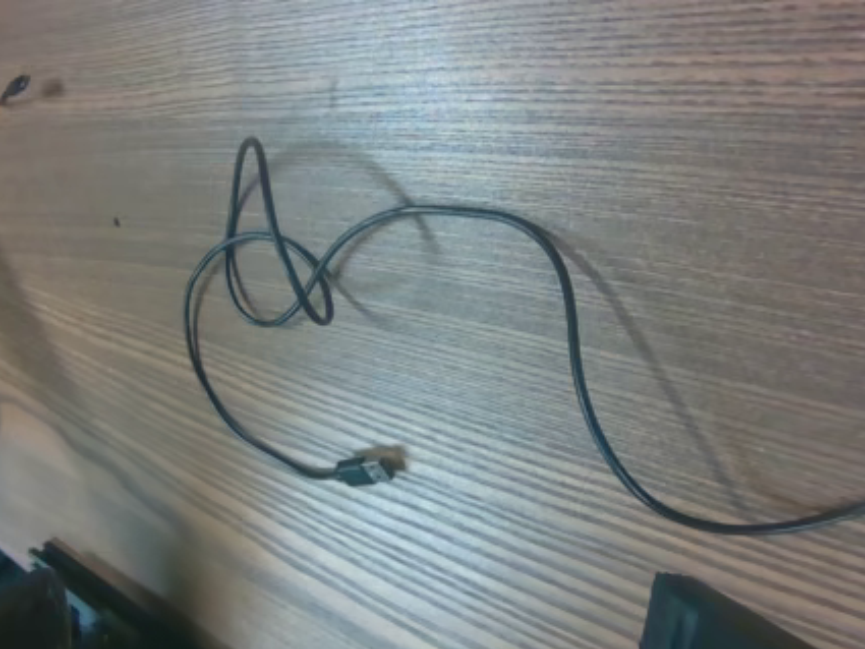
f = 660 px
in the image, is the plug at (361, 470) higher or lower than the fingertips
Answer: The plug at (361, 470) is higher in the image.
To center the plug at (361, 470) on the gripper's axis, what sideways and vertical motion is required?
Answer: Move the gripper 0.3 cm to the left and 10.4 cm down.
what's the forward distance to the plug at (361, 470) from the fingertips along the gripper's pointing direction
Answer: It's 19.2 cm.
